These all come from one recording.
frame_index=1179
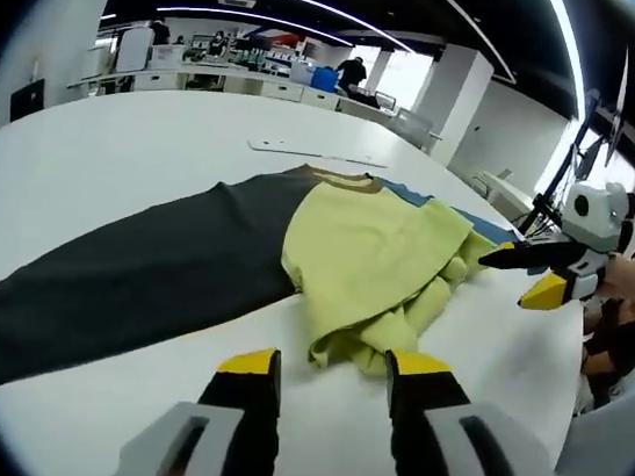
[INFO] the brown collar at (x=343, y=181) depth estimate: 33.9 cm.
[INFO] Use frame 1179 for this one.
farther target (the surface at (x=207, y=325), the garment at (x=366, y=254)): The garment at (x=366, y=254).
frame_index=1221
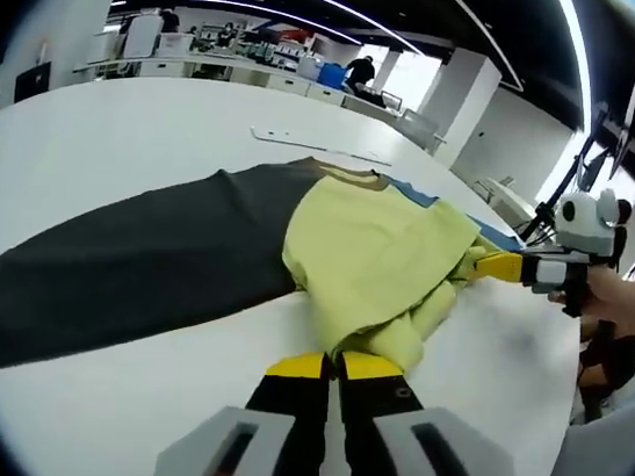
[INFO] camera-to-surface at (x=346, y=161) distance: 39.1 cm.
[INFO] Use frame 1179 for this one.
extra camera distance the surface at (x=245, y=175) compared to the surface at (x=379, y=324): 14.0 cm.
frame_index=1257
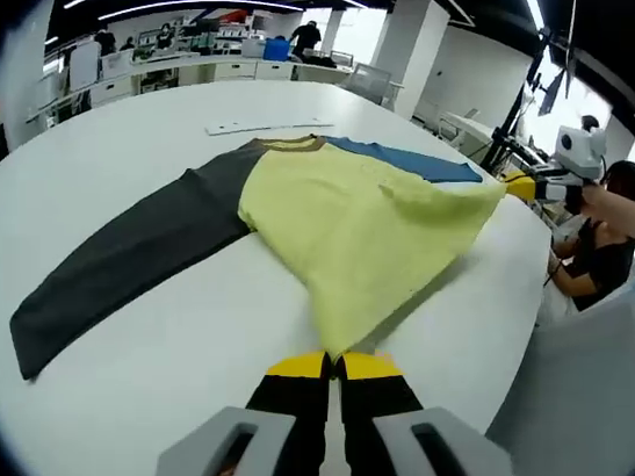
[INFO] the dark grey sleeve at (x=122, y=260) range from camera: 17.8 cm.
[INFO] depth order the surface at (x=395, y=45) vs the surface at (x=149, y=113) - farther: The surface at (x=395, y=45).
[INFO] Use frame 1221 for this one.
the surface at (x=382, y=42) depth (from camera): 469.5 cm.
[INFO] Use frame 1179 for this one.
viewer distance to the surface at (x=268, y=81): 182.2 cm.
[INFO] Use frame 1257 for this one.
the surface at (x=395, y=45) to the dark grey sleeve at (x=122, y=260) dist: 480.3 cm.
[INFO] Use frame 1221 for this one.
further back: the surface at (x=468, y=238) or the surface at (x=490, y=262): The surface at (x=468, y=238).
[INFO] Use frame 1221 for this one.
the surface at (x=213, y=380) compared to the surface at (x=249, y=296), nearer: The surface at (x=213, y=380).
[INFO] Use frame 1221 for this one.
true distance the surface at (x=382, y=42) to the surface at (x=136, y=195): 703.2 cm.
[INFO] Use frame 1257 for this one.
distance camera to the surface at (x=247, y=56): 213.9 cm.
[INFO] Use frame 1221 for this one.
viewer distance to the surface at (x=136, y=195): 16.6 cm.
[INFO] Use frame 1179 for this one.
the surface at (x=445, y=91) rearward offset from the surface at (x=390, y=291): 308.3 cm.
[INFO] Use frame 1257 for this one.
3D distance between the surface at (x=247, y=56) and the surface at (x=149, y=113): 244.9 cm.
